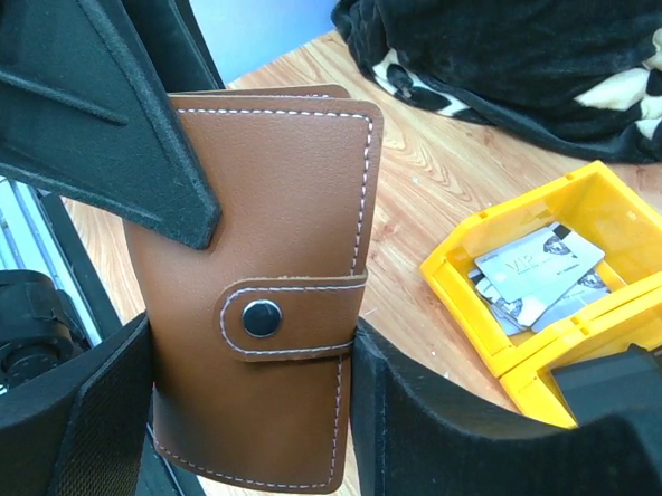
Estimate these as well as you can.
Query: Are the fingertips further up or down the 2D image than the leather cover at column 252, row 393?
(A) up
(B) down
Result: A
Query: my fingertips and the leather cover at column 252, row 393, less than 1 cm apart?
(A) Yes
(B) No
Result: B
